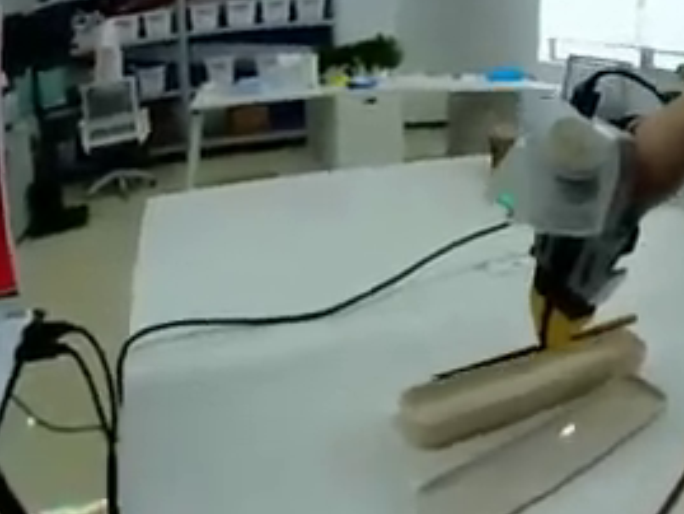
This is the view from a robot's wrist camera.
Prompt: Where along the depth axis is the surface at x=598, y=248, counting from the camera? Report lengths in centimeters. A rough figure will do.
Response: I'd say 32 cm.

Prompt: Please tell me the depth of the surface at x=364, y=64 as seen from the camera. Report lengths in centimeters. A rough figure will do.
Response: It's roughly 335 cm from the lens.

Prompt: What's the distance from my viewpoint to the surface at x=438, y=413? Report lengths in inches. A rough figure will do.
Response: I'd estimate 16 in.

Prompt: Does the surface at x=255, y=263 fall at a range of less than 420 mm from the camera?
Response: No

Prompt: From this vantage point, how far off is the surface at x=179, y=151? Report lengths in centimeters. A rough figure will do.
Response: It's about 511 cm away.

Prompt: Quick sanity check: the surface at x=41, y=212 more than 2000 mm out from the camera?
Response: Yes

